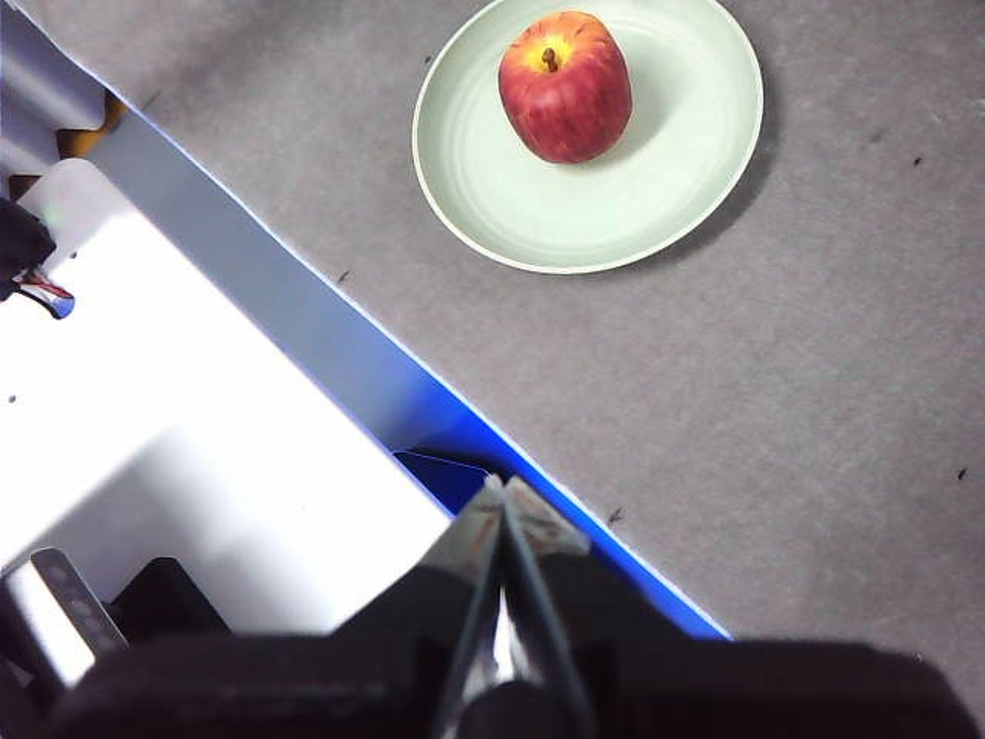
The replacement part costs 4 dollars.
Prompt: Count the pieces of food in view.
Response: Just one.

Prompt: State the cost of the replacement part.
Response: 4 dollars

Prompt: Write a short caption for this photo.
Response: A red apple on a pale green plate near a robot gripper.

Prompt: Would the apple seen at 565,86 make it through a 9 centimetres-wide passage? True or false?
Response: true

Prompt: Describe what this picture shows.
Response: A red and yellow apple sits on a pale green plate on a grey surface, beside a white area with a blue-edged wall, with dark gripper fingers at the bottom.

